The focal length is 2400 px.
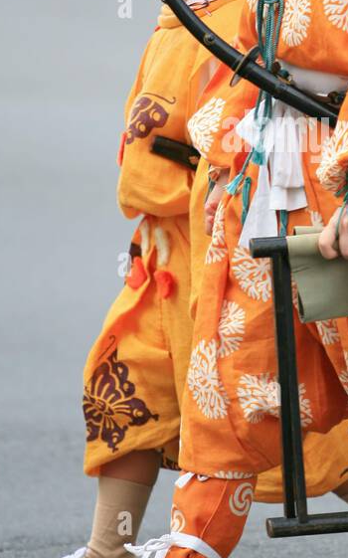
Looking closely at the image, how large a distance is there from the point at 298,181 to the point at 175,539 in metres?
0.64

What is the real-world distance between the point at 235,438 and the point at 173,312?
16.3 inches

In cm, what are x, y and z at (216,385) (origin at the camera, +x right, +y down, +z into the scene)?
(7, 18, 402)

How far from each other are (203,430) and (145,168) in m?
0.55

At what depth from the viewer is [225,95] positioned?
13.6 feet

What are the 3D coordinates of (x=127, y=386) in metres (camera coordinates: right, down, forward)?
(-0.08, 0.19, 4.37)

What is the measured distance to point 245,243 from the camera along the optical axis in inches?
158

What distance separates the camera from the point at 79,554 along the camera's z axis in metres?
4.41

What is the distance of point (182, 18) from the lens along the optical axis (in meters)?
3.94

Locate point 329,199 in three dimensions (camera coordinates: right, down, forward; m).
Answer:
(0.26, -0.13, 3.96)

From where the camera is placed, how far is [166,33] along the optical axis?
14.3ft

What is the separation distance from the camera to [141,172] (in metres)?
4.33

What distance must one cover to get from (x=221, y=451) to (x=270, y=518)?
0.65 ft

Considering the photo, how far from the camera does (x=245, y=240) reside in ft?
13.1

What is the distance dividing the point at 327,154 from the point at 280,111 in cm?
19

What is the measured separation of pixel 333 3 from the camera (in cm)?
385

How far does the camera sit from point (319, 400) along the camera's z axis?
4075 millimetres
